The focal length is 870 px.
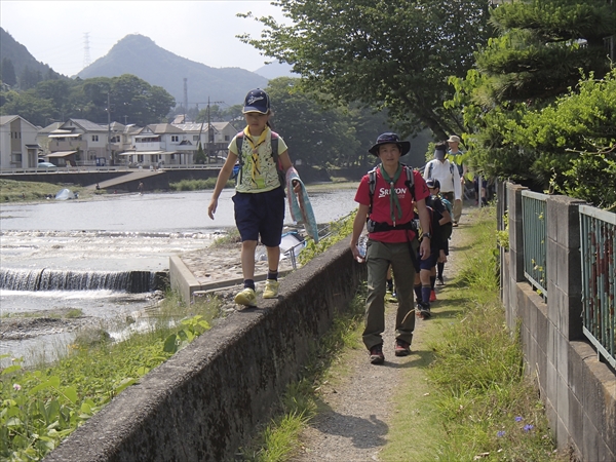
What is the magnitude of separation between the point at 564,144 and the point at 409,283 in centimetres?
166

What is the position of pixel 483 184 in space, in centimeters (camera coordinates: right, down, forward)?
(473, -126, 2338)

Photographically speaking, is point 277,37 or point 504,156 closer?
point 504,156

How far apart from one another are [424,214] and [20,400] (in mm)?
3348

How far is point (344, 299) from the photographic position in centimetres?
937

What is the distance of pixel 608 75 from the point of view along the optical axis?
6.35 meters

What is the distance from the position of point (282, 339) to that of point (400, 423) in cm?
121

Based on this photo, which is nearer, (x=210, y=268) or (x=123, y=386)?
(x=123, y=386)

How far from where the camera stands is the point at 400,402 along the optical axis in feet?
19.8

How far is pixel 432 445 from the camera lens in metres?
5.09

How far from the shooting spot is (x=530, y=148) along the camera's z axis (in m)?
7.38

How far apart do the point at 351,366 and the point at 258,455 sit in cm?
224

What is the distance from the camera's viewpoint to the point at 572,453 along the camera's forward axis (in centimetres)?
427

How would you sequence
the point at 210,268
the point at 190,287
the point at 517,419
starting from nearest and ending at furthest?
the point at 517,419
the point at 190,287
the point at 210,268

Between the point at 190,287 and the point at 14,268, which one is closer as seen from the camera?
the point at 190,287

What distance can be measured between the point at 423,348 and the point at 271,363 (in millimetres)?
1972

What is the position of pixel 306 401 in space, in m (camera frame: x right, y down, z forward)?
(-0.01, 1.18, 6.00)

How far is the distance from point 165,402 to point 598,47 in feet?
20.9

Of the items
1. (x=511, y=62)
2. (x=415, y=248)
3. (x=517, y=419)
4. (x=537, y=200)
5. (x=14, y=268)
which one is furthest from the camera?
(x=14, y=268)

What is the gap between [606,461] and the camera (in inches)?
138

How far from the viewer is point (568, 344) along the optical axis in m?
4.39

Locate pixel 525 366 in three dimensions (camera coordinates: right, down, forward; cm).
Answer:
(151, 94, 601)

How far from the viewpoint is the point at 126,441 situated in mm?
3605
